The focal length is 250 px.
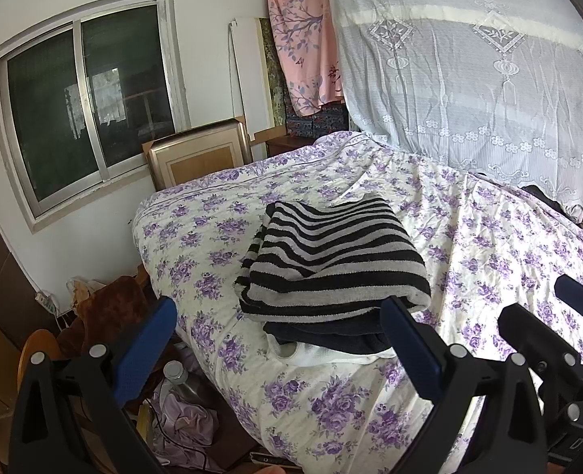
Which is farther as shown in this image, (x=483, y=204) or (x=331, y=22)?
(x=331, y=22)

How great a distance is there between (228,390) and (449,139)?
1.021 meters

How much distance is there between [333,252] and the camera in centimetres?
28.4

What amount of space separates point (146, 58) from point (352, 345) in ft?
5.394

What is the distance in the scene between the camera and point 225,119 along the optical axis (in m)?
1.413

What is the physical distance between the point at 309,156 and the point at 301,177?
7.46 inches

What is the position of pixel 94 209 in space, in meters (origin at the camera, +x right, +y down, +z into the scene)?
(-1.164, -0.156, 1.127)

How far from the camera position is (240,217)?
1.950 feet

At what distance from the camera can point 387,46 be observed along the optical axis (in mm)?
716

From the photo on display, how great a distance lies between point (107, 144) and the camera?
107.7 centimetres

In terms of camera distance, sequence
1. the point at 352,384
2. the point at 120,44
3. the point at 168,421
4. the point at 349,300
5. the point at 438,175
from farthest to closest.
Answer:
the point at 120,44 → the point at 438,175 → the point at 168,421 → the point at 352,384 → the point at 349,300

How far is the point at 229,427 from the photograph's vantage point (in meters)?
0.487

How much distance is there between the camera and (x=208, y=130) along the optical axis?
1341mm

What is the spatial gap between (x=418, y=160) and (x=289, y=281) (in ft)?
2.695

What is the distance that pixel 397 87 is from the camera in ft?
2.636

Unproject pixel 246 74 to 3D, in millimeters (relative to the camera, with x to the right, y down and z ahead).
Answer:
(-272, -1020, 1302)

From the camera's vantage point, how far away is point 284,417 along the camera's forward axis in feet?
0.785

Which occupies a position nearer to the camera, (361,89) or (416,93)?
(416,93)

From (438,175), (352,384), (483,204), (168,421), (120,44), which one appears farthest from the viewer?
(120,44)

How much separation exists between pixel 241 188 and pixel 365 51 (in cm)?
78.5

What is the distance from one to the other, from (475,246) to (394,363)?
352mm

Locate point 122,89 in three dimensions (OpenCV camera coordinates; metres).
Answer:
(-0.958, -0.845, 0.989)

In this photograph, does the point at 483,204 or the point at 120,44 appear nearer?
the point at 483,204
